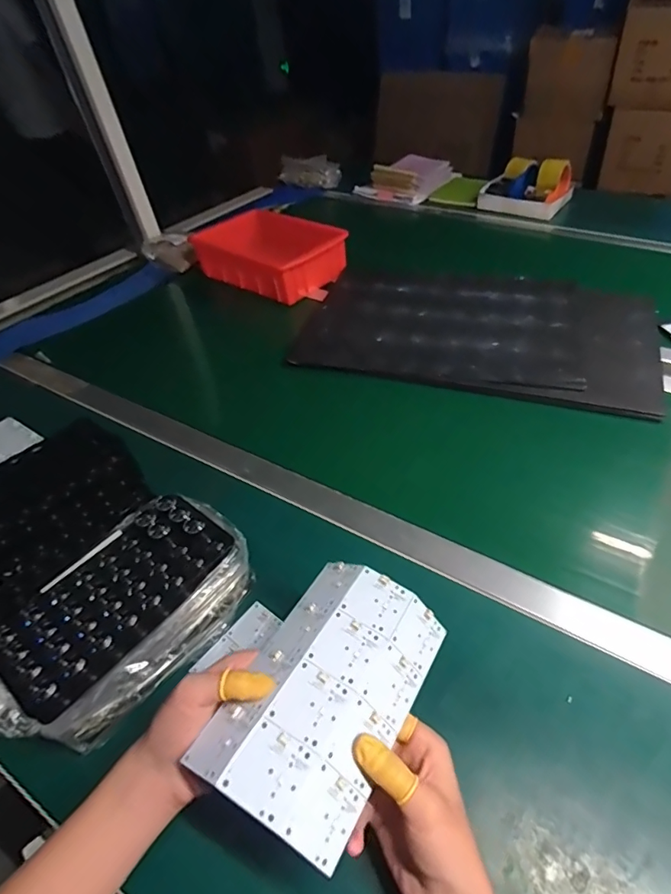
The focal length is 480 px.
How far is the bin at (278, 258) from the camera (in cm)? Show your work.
Endpoints: (191, 235), (340, 275)
Real size: about 33.8 cm
Size in pixels = sqrt((340 - 191)^2 + (275 - 235)^2) = 154 px
Distance from the camera = focal length * real size / size in pixels = 480 * 33.8 / 154 = 105.4 cm
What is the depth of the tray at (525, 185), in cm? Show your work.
Endpoints: (480, 190), (572, 193)
Real size: about 24.9 cm
Size in pixels = sqrt((572 - 480)^2 + (193 - 190)^2) = 92 px
Distance from the camera = focal length * real size / size in pixels = 480 * 24.9 / 92 = 129.9 cm
